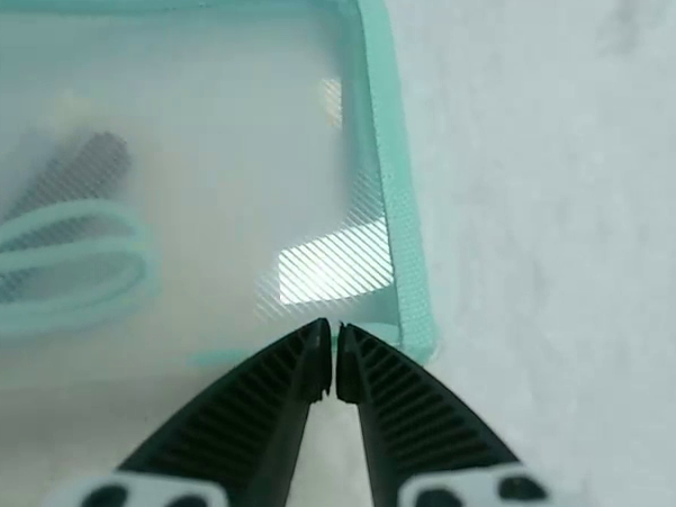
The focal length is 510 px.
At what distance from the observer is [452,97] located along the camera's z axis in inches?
7.11

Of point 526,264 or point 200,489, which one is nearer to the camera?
point 200,489

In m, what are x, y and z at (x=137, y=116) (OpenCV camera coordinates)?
(-0.070, -0.048, 0.181)

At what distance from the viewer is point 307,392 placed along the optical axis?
119mm

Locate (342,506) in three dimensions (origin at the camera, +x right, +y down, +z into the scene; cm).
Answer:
(0.1, 7.6, 15.1)

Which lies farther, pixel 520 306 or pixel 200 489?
pixel 520 306

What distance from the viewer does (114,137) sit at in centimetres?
17.8

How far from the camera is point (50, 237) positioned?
16.4 centimetres

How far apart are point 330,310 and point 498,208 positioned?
67 millimetres

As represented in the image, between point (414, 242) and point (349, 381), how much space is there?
2.54 inches

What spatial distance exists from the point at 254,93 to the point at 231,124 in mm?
14

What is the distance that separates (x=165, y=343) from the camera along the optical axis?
159 mm

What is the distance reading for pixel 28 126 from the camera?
179 mm

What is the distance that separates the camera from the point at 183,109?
18.3cm

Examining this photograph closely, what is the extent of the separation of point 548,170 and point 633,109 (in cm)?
4.0

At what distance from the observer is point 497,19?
188mm

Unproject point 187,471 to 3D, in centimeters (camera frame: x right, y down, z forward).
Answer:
(-2.4, 3.5, 8.3)

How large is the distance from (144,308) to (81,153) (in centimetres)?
5.8

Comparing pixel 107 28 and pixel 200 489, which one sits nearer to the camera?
pixel 200 489

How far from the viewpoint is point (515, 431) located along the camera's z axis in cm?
15.6

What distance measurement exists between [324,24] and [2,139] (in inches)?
4.72
